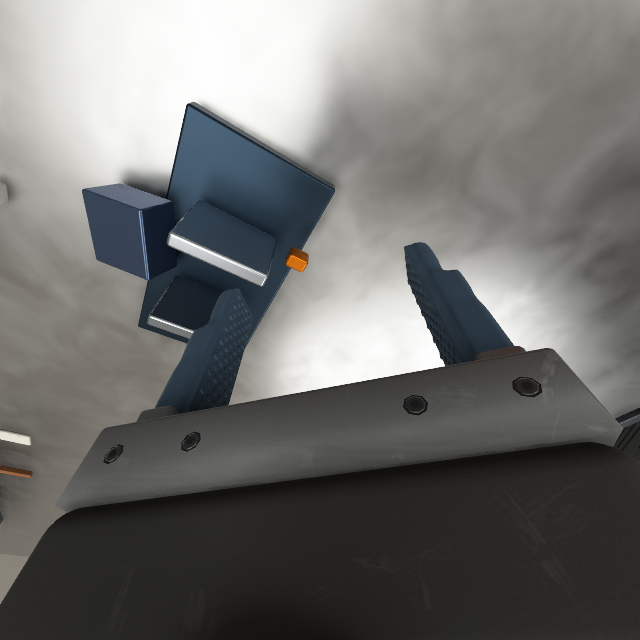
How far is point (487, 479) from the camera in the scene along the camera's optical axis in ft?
0.15

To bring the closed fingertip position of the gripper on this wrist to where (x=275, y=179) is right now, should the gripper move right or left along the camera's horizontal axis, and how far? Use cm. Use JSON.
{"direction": "left", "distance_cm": 3.1}

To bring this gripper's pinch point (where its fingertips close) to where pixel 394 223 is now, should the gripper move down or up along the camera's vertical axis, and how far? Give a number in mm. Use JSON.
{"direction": "up", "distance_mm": 55}

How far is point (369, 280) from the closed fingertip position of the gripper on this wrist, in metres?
0.12

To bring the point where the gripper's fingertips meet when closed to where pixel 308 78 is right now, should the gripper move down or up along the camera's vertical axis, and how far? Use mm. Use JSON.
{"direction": "up", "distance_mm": 121}

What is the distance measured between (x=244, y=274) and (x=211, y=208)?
60 mm

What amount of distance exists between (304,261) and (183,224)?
0.08 metres

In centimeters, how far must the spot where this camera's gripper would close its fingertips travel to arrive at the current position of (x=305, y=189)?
8.7

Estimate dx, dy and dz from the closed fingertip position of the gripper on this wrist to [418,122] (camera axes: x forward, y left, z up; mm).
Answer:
(35, -60, 104)

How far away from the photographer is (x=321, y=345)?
31.9 centimetres

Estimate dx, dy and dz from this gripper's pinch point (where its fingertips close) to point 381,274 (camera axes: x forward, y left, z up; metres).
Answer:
(0.108, -0.051, 0.021)

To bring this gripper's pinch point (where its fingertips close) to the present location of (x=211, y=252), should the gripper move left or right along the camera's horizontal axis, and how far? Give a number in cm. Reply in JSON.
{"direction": "left", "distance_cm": 6.4}

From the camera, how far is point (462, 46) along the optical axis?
0.17 m

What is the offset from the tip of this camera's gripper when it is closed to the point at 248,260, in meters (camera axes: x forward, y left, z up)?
(0.035, 0.046, 0.019)

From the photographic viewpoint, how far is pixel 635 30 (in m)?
0.16

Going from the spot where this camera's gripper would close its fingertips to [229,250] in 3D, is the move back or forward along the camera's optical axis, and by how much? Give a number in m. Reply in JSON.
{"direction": "forward", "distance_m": 0.032}

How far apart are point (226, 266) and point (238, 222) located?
0.155ft

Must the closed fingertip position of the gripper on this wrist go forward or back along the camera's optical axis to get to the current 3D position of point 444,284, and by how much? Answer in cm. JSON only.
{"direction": "back", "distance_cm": 4.5}

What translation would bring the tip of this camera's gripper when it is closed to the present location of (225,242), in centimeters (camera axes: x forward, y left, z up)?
(3.5, 6.0, 3.0)

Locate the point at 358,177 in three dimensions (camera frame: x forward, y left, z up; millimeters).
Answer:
(210, -27, 98)
